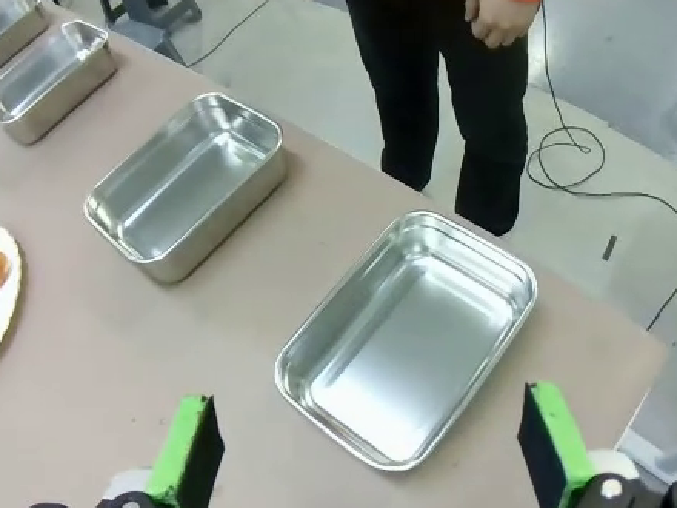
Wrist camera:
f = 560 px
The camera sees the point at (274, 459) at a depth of 405 mm.
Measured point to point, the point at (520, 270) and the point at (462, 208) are 979 mm apart.
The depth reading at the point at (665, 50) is 1825 mm.
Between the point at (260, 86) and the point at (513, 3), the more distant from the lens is the point at (260, 86).
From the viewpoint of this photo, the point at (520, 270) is 402 mm away.
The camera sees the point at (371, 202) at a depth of 514 mm.
